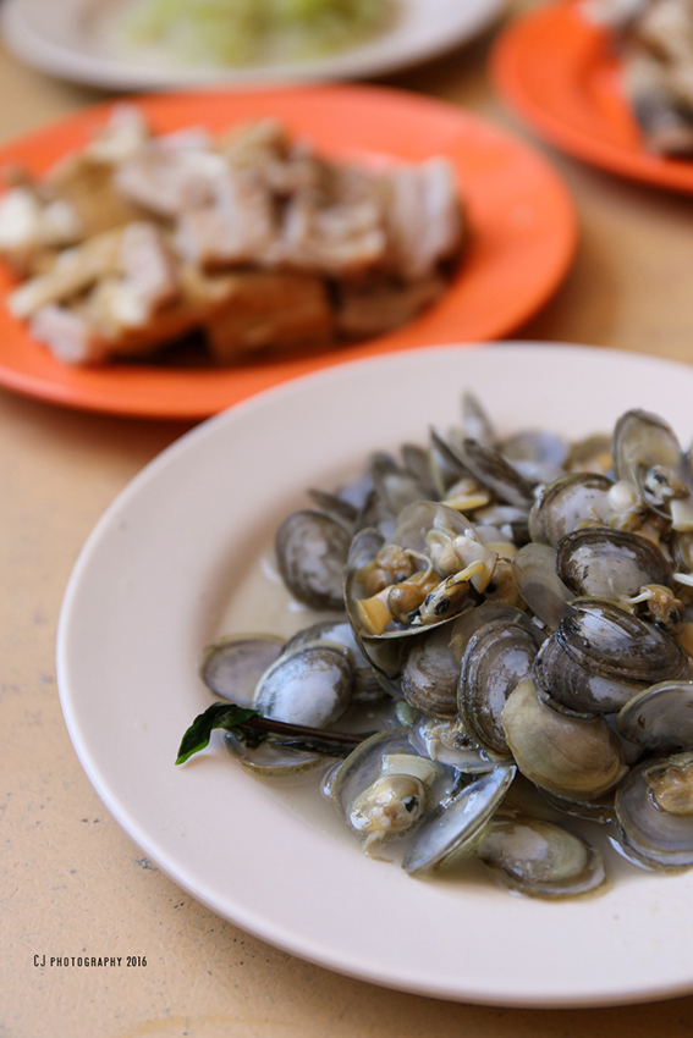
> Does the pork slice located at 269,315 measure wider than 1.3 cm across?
yes
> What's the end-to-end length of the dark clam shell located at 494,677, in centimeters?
3.1 cm
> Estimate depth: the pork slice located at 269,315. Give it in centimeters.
47.2 cm
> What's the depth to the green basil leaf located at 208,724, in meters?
0.305 m
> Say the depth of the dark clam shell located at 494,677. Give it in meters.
0.293 m
